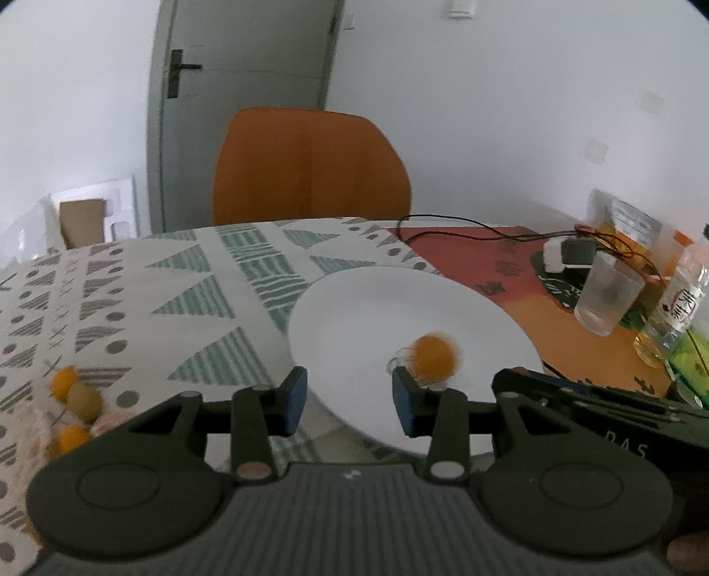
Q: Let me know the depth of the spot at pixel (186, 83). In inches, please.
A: About 43.3 inches from the camera.
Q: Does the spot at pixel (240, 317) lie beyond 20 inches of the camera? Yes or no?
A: no
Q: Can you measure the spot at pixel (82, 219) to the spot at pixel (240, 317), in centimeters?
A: I'd say 146.1 centimeters.
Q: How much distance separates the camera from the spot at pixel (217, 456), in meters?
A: Its depth is about 0.170 meters.
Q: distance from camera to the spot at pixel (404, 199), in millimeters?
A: 768 millimeters.
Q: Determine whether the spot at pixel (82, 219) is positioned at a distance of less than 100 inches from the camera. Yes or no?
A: yes
